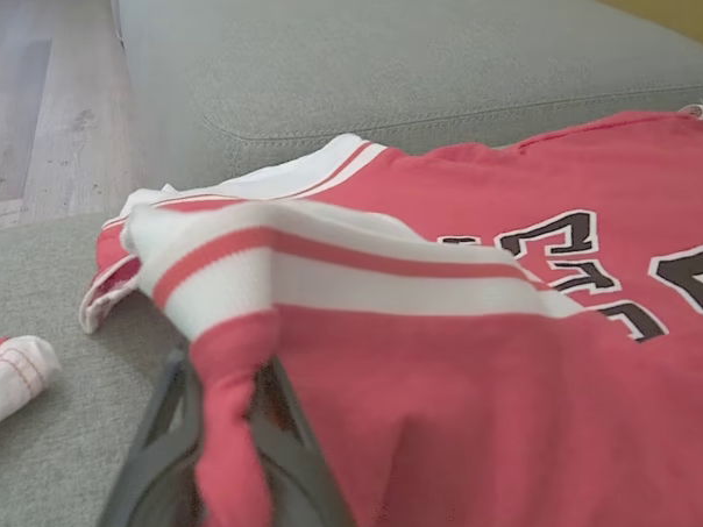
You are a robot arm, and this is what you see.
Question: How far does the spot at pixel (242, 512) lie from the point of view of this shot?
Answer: 69 mm

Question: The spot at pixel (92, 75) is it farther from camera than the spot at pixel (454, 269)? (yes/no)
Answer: Yes

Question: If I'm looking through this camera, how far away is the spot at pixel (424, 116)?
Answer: 502 mm

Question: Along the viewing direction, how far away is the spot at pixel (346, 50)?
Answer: 550 mm

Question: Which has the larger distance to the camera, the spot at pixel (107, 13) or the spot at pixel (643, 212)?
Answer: The spot at pixel (107, 13)

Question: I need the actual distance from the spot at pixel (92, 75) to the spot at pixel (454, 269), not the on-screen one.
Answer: 1708 mm

